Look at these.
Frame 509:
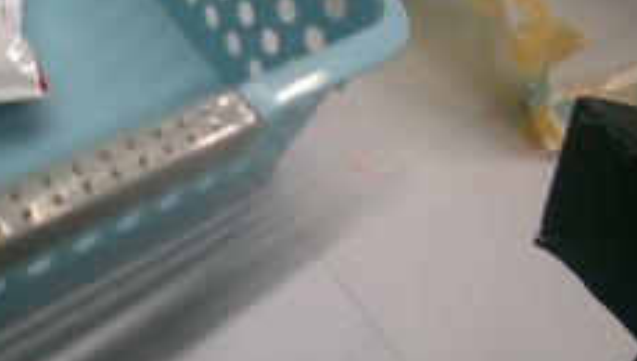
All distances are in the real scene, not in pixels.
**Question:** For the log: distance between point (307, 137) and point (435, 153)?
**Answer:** ~59 millimeters

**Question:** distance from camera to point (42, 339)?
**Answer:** ~174 millimeters

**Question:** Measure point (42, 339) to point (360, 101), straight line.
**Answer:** ~165 millimeters

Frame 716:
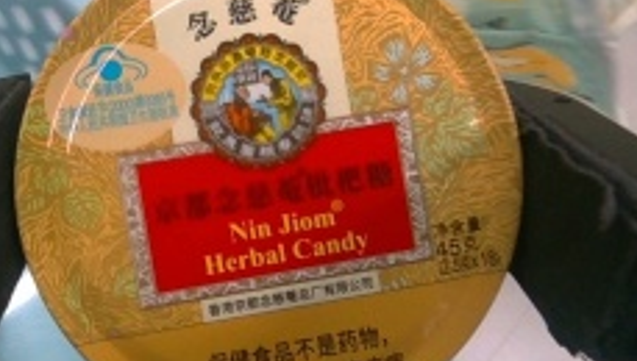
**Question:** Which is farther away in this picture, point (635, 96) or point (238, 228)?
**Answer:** Point (635, 96)

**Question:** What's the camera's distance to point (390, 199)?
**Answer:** ~80 millimeters

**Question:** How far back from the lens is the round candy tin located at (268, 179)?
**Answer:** ~77 millimeters

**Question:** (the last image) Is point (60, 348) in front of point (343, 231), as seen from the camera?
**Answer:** No

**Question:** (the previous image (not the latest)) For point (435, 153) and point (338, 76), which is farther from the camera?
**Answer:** Point (435, 153)

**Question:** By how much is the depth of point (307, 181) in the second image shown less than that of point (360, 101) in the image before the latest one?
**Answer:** 196 millimeters

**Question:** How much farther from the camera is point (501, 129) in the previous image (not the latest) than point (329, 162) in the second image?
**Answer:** 220 millimeters

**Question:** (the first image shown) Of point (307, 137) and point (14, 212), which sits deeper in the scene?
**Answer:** Point (307, 137)

